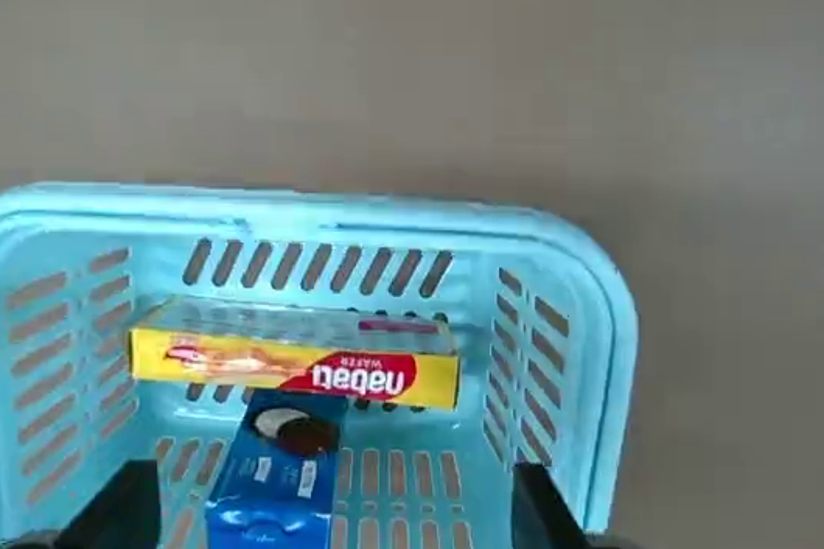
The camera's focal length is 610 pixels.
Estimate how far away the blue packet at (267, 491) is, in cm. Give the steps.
Real size ≈ 6.0 cm
Edges: (216, 485), (333, 499)
Size in pixels = sqrt((333 - 216)^2 + (499 - 485)^2) = 118 px
Distance = focal length * real size / size in pixels = 610 * 6.0 / 118 = 31.0 cm
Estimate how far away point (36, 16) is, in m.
0.41
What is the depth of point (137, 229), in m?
0.27
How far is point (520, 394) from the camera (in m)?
0.37
